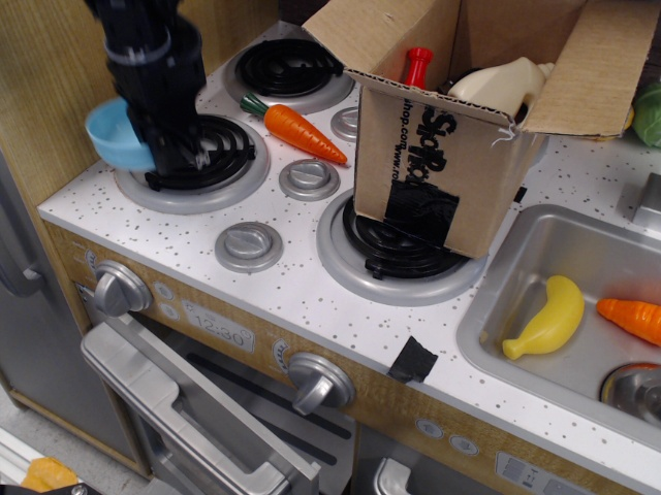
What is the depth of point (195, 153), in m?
0.413
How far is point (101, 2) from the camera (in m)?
0.348
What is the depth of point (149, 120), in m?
0.437
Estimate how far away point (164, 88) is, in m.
0.402
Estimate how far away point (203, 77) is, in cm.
42.1
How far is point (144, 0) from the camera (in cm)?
34.8
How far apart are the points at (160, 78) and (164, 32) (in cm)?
2.8
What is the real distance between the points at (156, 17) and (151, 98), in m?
0.053
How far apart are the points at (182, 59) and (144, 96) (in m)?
0.034
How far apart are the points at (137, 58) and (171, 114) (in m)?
0.047
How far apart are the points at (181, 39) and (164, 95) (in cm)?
3.9
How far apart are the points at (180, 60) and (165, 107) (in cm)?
3.4
